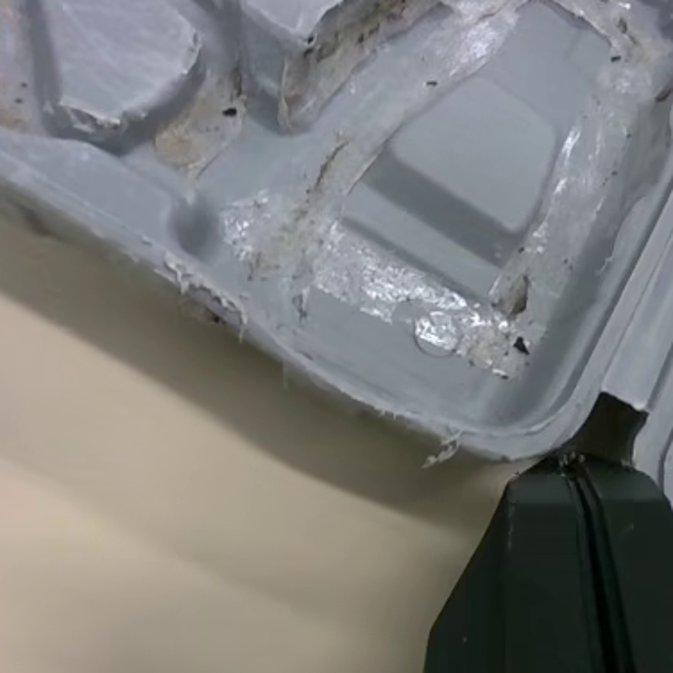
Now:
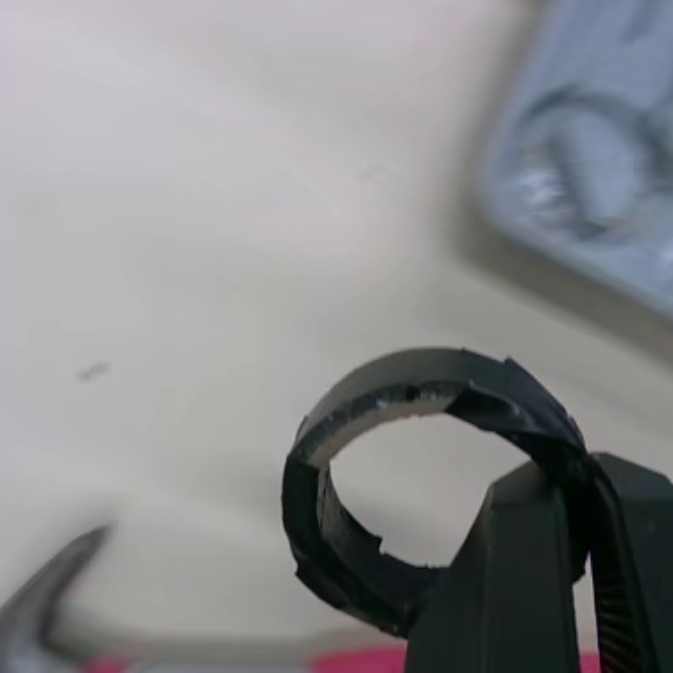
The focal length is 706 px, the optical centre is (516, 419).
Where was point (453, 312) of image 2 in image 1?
out of view
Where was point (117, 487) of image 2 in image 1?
out of view
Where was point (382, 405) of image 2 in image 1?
moved
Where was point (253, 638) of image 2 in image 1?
out of view
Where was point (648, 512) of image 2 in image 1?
on the gripper
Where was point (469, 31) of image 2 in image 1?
out of view
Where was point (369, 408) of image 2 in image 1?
moved
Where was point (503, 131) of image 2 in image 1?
out of view
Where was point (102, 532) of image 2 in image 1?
out of view
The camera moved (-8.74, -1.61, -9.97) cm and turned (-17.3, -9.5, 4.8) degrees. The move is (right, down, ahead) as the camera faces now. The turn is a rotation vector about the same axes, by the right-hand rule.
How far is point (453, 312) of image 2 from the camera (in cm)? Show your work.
Same point in image 1: out of view, so can't triangulate
Estimated depth ≈ 19.2 cm
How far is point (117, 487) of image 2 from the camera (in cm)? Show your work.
Same point in image 1: out of view, so can't triangulate
Estimated depth ≈ 18.0 cm
